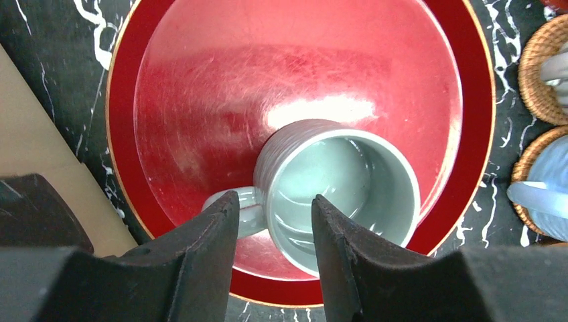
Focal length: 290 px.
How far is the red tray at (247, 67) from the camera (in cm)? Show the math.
Real size ≈ 30.1 cm
Opposite edges: (107, 126), (492, 126)
Apparent size = 492 - 107 = 385 px
Distance = focal length × real size / apparent size = 290 × 30.1 / 385 = 22.7 cm
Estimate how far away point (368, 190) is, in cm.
22.7
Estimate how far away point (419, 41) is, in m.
0.24
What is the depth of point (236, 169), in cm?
24.4
